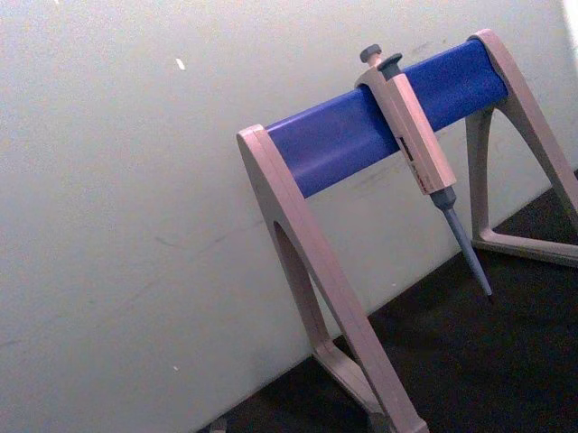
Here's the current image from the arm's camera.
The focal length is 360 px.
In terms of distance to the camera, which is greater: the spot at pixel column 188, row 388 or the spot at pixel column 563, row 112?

The spot at pixel column 563, row 112.

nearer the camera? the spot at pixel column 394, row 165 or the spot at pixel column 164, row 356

The spot at pixel column 164, row 356.

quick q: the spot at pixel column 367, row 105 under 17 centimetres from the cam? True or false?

False.

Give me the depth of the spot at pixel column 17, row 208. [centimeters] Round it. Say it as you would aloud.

Thirty-one centimetres.

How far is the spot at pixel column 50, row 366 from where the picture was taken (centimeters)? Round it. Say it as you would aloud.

Thirty-four centimetres.

